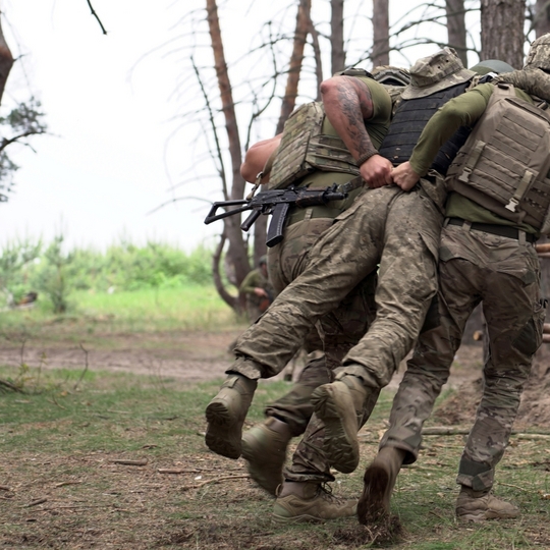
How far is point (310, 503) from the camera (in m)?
7.223
